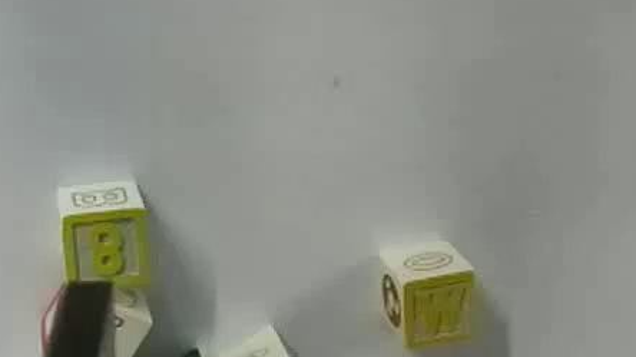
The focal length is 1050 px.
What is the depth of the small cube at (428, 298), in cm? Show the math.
Real size ≈ 4.0 cm
Edge pixels: (421, 243), (435, 343)
Size in the image = √((435 − 421)² + (343 − 243)²) = 101 px
Distance from the camera = focal length × real size / size in the image = 1050 × 4.0 / 101 = 41.6 cm
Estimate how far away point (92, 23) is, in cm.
37.5
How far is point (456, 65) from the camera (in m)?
0.401
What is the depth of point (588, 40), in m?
0.405
